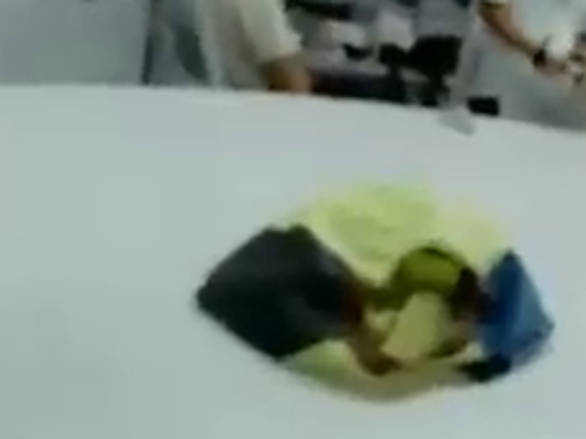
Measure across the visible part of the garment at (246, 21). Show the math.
Real size: about 22.4 cm
Endpoints: (204, 38), (284, 8)
Apparent size = sqrt((284 - 204)^2 + (38 - 8)^2) = 85 px
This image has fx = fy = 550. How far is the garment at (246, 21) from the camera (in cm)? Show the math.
Distance from the camera = focal length * real size / apparent size = 550 * 22.4 / 85 = 144.9 cm
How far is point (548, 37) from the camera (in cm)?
160.8
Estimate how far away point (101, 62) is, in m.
2.578
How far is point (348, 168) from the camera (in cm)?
82.3
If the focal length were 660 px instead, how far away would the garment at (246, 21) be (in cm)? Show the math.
Distance from the camera = focal length * real size / apparent size = 660 * 22.4 / 85 = 173.9 cm
